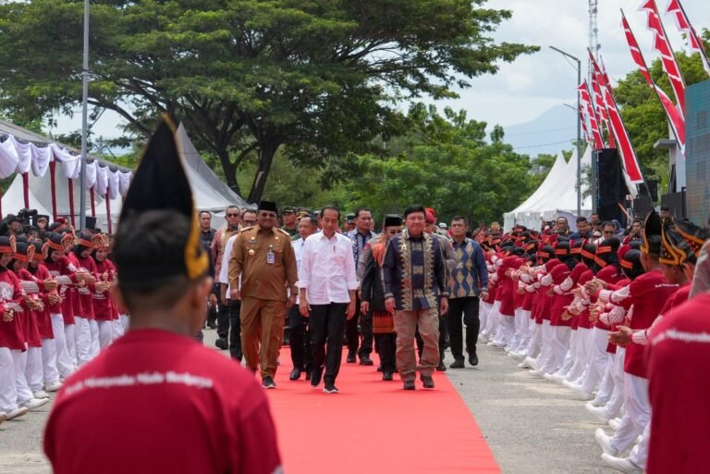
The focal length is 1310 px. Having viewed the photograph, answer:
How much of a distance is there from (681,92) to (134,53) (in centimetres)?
2010

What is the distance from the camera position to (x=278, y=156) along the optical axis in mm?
76938

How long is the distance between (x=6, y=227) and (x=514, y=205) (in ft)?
204

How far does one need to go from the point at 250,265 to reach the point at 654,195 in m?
22.7

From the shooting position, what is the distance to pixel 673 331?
4605mm

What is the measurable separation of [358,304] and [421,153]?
178 feet

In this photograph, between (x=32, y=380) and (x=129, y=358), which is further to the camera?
(x=32, y=380)

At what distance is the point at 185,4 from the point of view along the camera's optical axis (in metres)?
41.4

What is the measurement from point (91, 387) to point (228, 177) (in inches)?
1729

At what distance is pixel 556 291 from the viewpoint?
15.7 metres

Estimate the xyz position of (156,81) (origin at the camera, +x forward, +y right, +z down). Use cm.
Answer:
(4066, -617, -482)

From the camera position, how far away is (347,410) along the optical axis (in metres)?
13.2

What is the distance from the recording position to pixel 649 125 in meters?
57.6

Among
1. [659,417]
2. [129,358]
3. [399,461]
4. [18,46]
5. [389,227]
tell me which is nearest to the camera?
[129,358]

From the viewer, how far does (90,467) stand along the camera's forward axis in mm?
3289

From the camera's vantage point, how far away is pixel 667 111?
27328 millimetres

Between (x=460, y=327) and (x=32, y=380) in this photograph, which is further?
(x=460, y=327)

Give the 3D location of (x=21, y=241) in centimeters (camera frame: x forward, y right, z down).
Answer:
(1334, -340, 4)

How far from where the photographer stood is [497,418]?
1273cm

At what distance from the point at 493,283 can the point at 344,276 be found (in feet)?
30.0

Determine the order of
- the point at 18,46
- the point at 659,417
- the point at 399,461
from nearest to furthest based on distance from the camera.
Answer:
the point at 659,417 < the point at 399,461 < the point at 18,46

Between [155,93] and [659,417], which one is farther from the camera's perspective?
[155,93]

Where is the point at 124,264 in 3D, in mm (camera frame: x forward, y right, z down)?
(3426, -605, 71)
